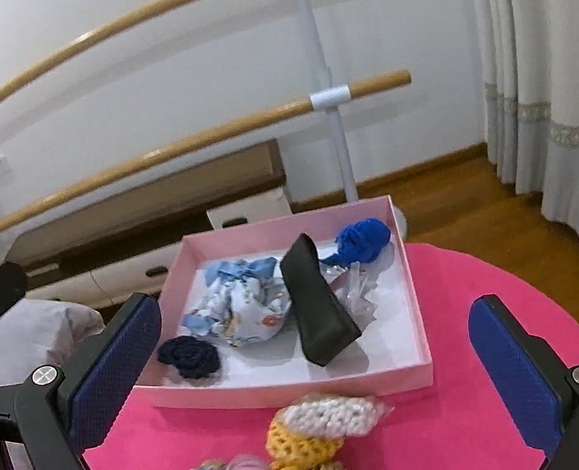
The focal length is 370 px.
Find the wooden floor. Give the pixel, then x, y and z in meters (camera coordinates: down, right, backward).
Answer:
[496, 190], at (-0.184, 0.953, -1.499)

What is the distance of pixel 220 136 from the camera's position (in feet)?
3.816

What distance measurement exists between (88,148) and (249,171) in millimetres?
764

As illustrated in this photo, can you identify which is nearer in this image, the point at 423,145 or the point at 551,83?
the point at 551,83

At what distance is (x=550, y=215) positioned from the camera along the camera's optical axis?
1.175 metres

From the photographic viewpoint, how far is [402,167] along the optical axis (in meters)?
1.733

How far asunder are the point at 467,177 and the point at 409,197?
320mm

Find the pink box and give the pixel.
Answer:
(417,330)

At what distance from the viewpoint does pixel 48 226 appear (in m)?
1.564

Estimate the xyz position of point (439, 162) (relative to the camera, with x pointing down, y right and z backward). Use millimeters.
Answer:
(-360, 761, -1736)

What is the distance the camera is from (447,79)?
4.863 feet

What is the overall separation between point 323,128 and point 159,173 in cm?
75.2

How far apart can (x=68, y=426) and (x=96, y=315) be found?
81.6cm

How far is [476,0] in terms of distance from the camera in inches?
43.08

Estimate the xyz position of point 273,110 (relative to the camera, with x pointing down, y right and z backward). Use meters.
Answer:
(-0.401, -0.055, -1.142)

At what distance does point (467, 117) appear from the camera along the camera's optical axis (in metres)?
1.609

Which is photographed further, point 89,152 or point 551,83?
point 89,152

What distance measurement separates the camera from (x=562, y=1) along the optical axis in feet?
2.264

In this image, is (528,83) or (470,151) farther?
(470,151)
